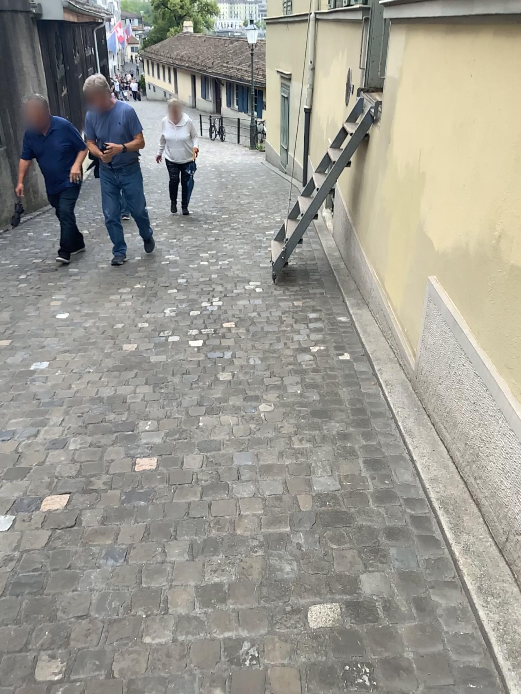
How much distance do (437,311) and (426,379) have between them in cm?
33

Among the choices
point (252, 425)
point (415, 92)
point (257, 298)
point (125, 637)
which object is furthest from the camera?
point (257, 298)

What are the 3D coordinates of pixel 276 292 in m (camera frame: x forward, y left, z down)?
(4.67, -0.14, -0.38)

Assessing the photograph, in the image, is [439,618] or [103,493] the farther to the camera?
[103,493]

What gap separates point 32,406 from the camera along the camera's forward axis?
297cm

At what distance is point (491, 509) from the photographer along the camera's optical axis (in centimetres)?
190

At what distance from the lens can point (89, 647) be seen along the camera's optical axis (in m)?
1.60

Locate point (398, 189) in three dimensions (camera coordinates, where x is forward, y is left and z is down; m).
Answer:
(3.39, -0.82, -0.88)

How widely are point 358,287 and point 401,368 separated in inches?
61.1

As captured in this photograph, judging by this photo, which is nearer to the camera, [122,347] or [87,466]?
[87,466]

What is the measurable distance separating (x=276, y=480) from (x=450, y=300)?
39.6 inches

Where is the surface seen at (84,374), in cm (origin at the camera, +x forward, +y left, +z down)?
(332, 101, 20)

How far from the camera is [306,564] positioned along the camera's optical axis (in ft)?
6.19

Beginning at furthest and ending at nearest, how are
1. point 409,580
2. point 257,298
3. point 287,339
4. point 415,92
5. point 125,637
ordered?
point 257,298 > point 287,339 > point 415,92 > point 409,580 > point 125,637

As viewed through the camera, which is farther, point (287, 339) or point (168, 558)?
point (287, 339)

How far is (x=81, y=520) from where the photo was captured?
211cm

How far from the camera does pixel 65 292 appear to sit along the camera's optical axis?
193 inches

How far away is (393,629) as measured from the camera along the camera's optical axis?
164 centimetres

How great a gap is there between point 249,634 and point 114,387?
5.89 feet

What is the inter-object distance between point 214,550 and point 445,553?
765 mm

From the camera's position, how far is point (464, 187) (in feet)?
7.43

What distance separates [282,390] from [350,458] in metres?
0.70

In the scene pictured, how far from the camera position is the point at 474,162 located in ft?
7.04
